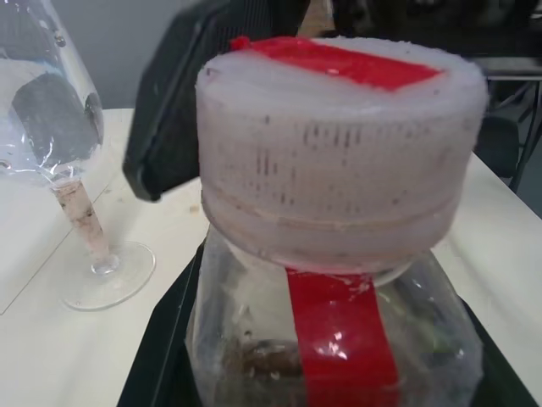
1. What's the distance to the point at (x=80, y=209) from the camera position in inches?
It's 8.3 inches away.
2. what depth is the point at (x=68, y=248) at
(in inches)
I'd estimate 11.1 inches.
3. In terms of distance to the camera, which is greater: the point at (x=490, y=276) or the point at (x=54, y=86)?
The more distant is the point at (x=490, y=276).
4. If I'm looking through this camera, how far away is the point at (x=89, y=282) in inches?
Somewhere near 9.8 inches.
5. How far is the point at (x=94, y=127) from me, looking through this camera in inches?
7.2 inches, roughly.
6. Checking: how far is the point at (x=123, y=224) from my camera right now in inches?
I'd estimate 11.9 inches.
